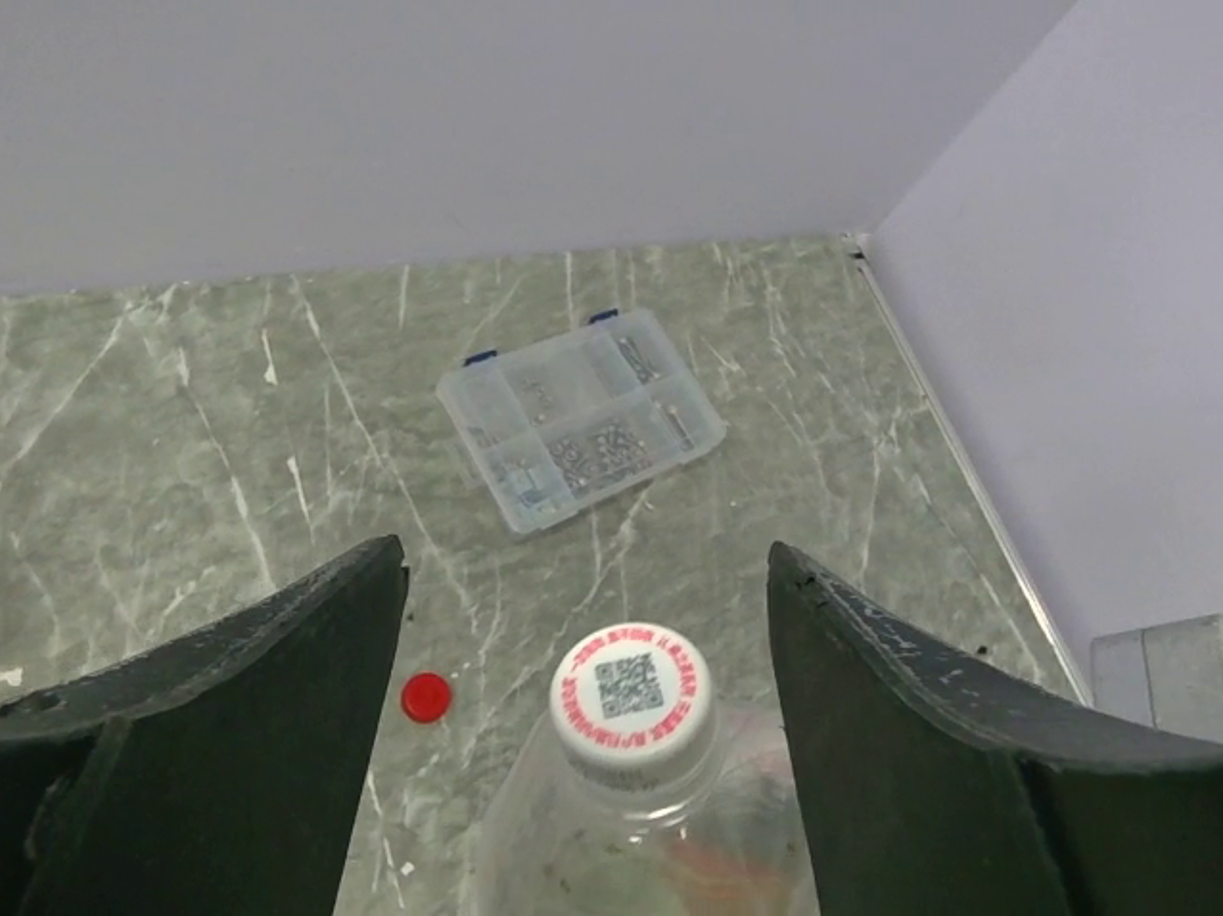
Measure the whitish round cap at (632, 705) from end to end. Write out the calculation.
True size ≈ 2.9 cm
Opposite edges: (632, 623), (632, 790)
Size in the image = 790 - 623 = 167 px
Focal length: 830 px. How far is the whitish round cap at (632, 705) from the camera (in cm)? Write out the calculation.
Depth = focal length * true size / size in the image = 830 * 2.9 / 167 = 14.4 cm
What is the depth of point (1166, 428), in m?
0.689
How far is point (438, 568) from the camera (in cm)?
59.7
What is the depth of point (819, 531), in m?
0.726
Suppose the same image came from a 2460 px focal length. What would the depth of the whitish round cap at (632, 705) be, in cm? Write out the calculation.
Depth = focal length * true size / size in the image = 2460 * 2.9 / 167 = 42.7 cm
